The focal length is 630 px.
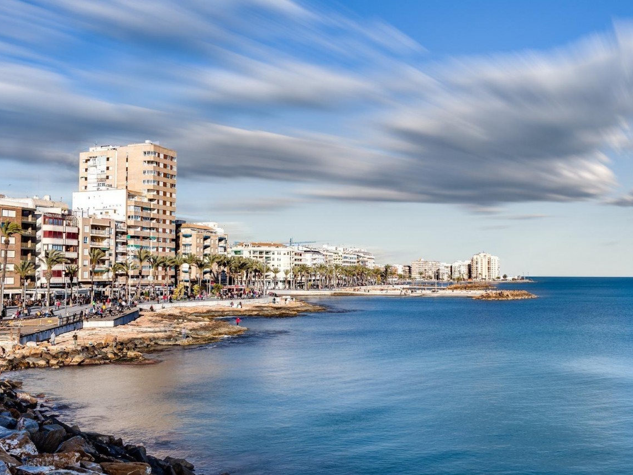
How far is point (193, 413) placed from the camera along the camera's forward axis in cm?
3457

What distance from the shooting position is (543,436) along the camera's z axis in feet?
102

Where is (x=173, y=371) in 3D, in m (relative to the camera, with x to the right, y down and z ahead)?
(-10.81, 10.15, 47.89)

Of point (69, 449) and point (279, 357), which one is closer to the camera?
point (69, 449)

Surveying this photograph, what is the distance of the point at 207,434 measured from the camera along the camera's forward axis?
3046cm

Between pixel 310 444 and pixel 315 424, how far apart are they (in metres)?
3.43

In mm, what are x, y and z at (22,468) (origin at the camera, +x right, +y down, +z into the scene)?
(-7283, 5711, 15689)

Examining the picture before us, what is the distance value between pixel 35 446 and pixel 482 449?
62.6 feet

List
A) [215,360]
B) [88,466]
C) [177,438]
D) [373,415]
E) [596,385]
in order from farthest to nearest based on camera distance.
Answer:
1. [215,360]
2. [596,385]
3. [373,415]
4. [177,438]
5. [88,466]

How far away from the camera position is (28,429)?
71.5ft

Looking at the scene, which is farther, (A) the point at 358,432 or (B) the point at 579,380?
(B) the point at 579,380

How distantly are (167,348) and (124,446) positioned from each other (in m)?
37.8

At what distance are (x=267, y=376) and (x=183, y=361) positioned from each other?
9.85 m

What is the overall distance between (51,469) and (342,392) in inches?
1071

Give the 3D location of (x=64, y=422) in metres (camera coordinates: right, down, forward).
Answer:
(-12.49, 9.15, 31.39)

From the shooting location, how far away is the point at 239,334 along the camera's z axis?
3064 inches

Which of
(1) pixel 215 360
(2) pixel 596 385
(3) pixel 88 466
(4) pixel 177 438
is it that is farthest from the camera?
(1) pixel 215 360

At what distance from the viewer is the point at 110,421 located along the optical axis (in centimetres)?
3208

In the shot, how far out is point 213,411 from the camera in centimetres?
3541

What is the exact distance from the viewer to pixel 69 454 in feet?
58.0

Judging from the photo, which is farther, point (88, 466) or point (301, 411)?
point (301, 411)

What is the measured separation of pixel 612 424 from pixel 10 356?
41607mm

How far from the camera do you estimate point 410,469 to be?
26.2 metres
